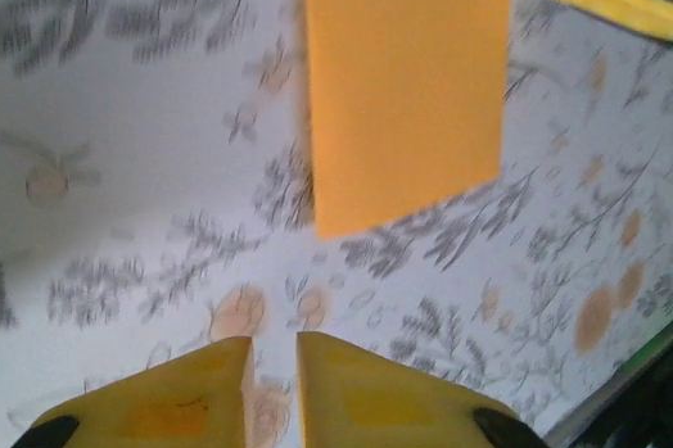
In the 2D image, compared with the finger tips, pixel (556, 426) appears lower.
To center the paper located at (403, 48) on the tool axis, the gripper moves 4 cm to the right and 4 cm up.
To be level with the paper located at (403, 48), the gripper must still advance 9 cm.
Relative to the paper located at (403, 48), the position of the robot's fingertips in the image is lower.
